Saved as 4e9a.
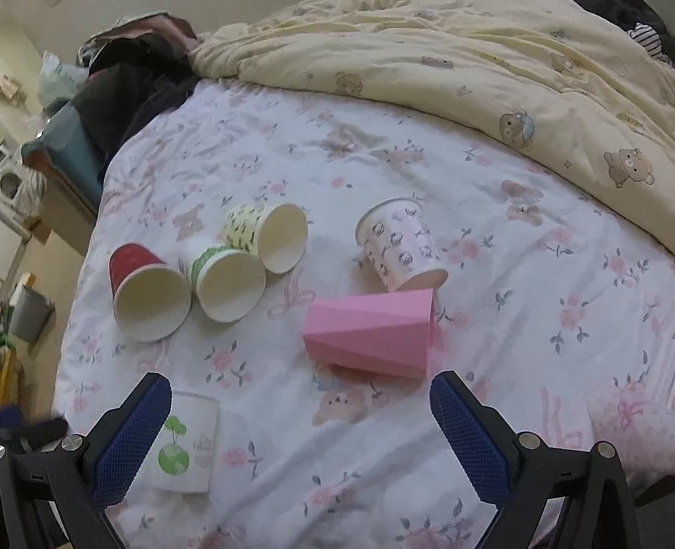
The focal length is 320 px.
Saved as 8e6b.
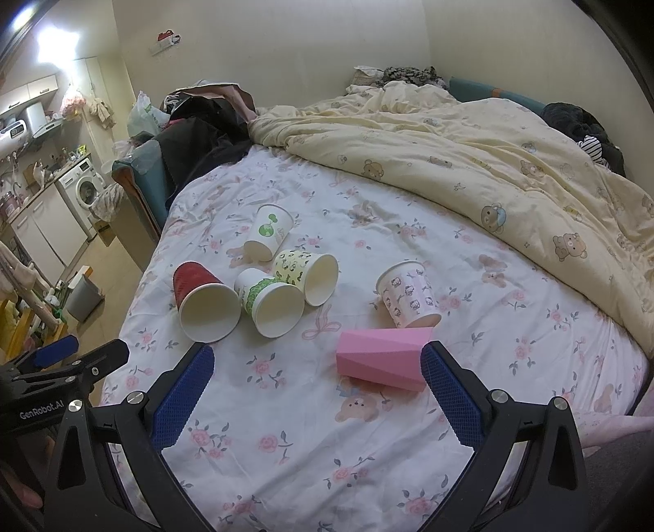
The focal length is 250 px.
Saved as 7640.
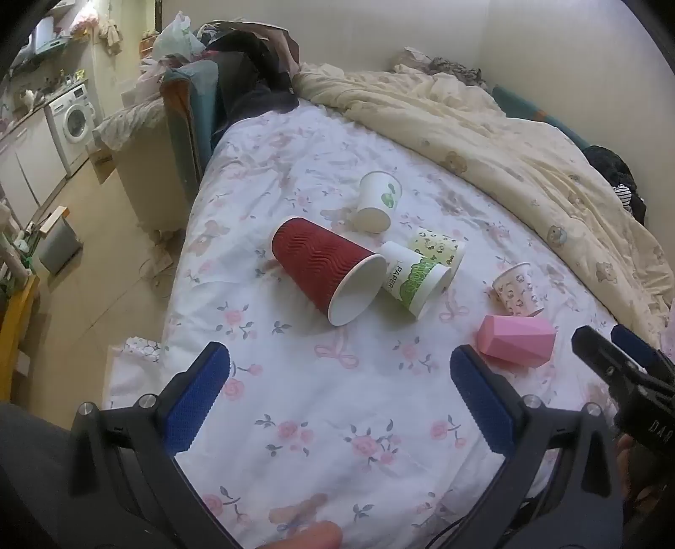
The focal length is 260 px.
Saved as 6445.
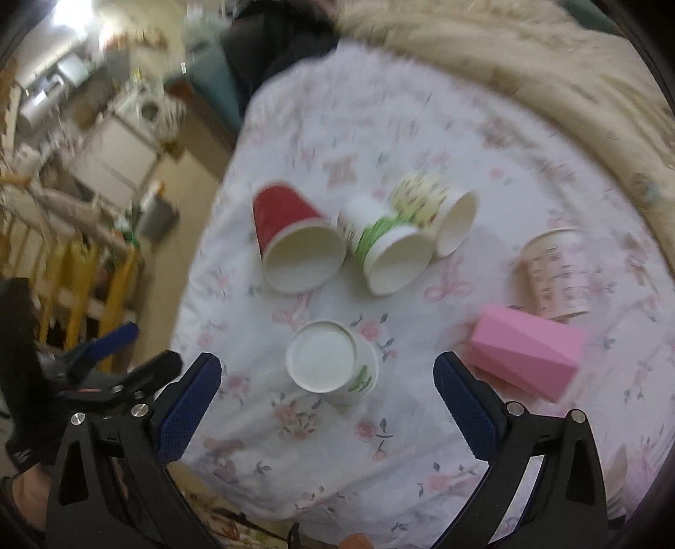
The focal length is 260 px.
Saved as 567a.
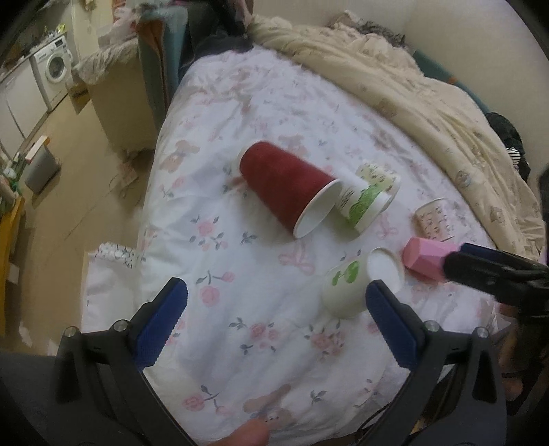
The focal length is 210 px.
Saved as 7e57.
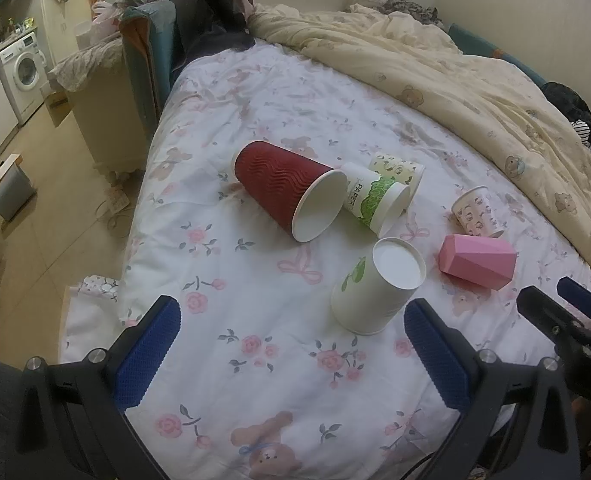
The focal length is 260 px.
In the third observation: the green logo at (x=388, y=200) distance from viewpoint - 14 inches
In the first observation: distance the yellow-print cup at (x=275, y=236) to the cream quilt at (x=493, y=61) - 19 inches
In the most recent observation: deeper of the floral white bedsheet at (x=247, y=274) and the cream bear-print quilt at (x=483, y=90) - the cream bear-print quilt
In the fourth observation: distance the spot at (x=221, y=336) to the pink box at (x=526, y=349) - 12 inches
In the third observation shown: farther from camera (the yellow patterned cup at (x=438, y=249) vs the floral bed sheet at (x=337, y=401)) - the yellow patterned cup
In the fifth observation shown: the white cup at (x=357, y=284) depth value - 8 inches
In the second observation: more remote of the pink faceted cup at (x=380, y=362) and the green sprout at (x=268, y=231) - the green sprout
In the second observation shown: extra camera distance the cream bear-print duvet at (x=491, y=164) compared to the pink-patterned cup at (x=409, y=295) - 7 inches
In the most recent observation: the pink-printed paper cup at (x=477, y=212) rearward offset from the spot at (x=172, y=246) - 2 inches
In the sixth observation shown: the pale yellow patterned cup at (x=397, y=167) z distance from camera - 12 inches
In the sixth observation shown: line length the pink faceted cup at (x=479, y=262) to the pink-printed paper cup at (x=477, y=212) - 3 inches
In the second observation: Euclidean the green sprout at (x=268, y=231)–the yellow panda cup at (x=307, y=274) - 5 inches
